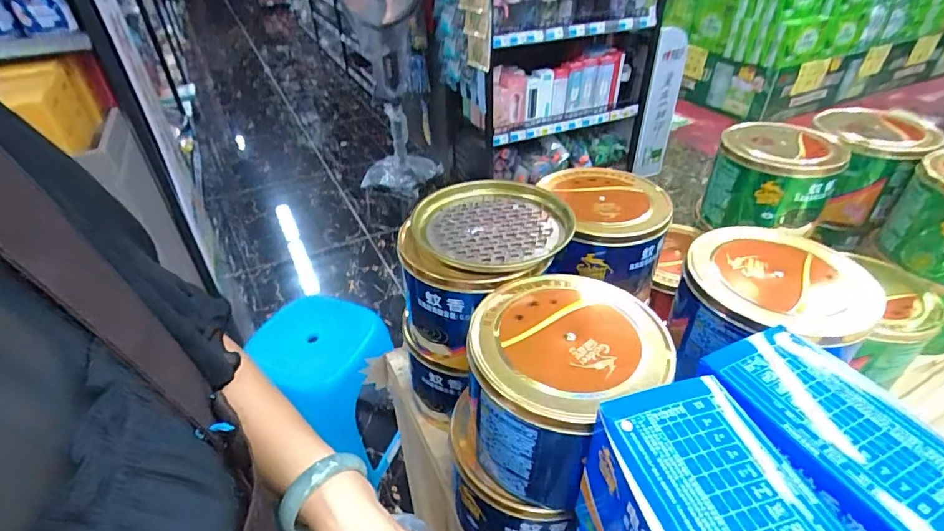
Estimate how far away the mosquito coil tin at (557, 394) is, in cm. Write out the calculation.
Endpoints: (568, 275), (568, 512)
Real span ~ 17.8 cm
Span in the image = 512 - 275 = 237 px
Focal length ~ 480 px
Distance = focal length * real span / span in the image = 480 * 17.8 / 237 = 36.1 cm
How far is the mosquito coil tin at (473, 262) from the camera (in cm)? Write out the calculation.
Endpoints: (549, 191), (422, 348)
Real span ~ 19.5 cm
Span in the image = sqrt((549 - 422)**2 + (348 - 191)**2) = 202 px
Distance = focal length * real span / span in the image = 480 * 19.5 / 202 = 46.3 cm
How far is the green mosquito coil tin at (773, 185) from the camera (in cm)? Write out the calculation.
Endpoints: (711, 168), (846, 168)
Real span ~ 17.1 cm
Span in the image = 846 - 711 = 135 px
Distance = focal length * real span / span in the image = 480 * 17.1 / 135 = 60.8 cm
